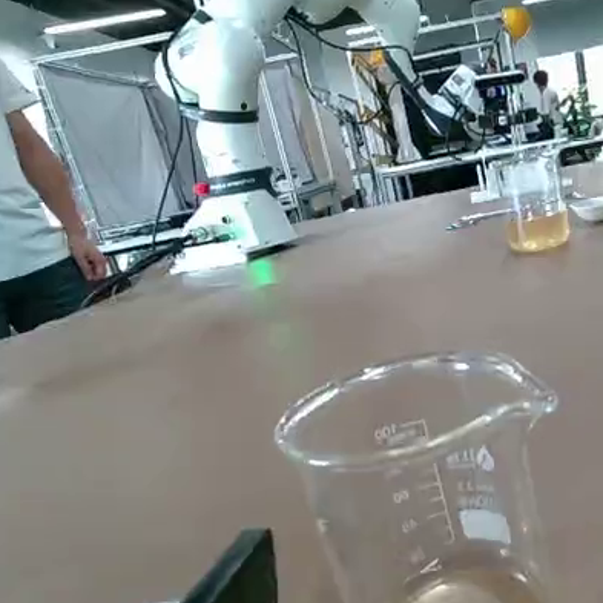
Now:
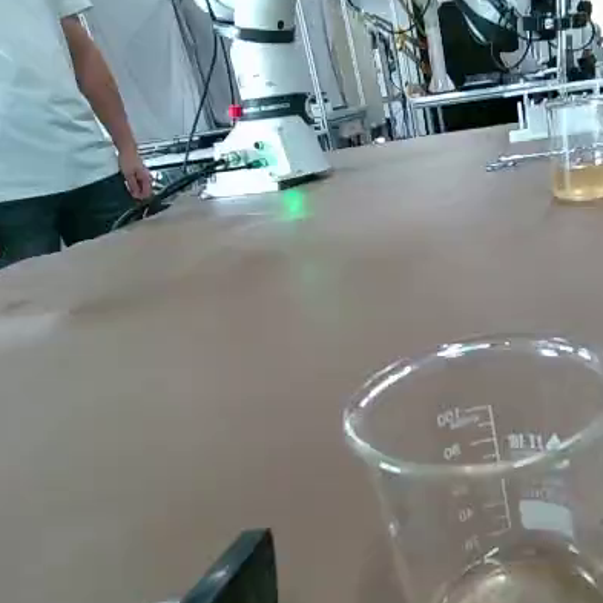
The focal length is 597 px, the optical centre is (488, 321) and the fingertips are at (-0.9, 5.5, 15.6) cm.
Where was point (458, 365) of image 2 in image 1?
[384, 387]
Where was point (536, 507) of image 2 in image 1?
[476, 516]
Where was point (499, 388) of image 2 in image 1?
[427, 404]
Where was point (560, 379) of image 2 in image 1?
[477, 390]
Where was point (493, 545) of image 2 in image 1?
[436, 555]
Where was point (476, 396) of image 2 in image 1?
[407, 414]
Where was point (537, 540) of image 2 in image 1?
[478, 549]
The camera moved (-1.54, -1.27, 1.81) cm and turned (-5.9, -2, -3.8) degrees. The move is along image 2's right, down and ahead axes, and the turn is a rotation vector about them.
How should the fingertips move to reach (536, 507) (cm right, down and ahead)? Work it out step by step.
In image 1: (476, 516)
Lens distortion: small
Corrected for the turn = (476, 516) rotated by (5.9, 2, 3.8) degrees = (486, 449)
Parallax in y = 449 - 507 = -58 px
Pixels from centre = 449 - 321 = 128 px
Depth = (focal length * move down - pixels from centre * move ahead) / parallax = (597 * (-1.27) - 128 * 1.81) / (-58) = (-758.19 - 231.68) / (-58) = -989.87 / (-58) = 17.1 cm
Right of the camera = (x - centre x) * depth / focal length = (536 - 488) * 17.1 / 597 = 1.4 cm
Down from the camera = (y - centre y) * depth / focal length = (507 - 321) * 17.1 / 597 = 5.3 cm
From the fingertips = (right, down, depth) - fingertips = (1.4, 5.3, 17.1) - (-0.9, 5.5, 15.6) = (2.3, -0.2, 1.5) cm
Between the fingers? no
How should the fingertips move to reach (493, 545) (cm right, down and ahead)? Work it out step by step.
In image 1: (436, 555)
Lens distortion: small
Corrected for the turn = (436, 555) rotated by (5.9, 2, 3.8) degrees = (446, 483)
Parallax in y = 483 - 545 = -62 px
Pixels from centre = 483 - 321 = 162 px
Depth = (focal length * move down - pixels from centre * move ahead) / parallax = (597 * (-1.27) - 162 * 1.81) / (-62) = (-758.19 - 293.22) / (-62) = -1051.41 / (-62) = 17.0 cm
Right of the camera = (x - centre x) * depth / focal length = (493 - 488) * 17.0 / 597 = 0.1 cm
Down from the camera = (y - centre y) * depth / focal length = (545 - 321) * 17.0 / 597 = 6.4 cm
From the fingertips = (right, down, depth) - fingertips = (0.1, 6.4, 17.0) - (-0.9, 5.5, 15.6) = (1.0, 0.9, 1.4) cm
Between the fingers? maybe
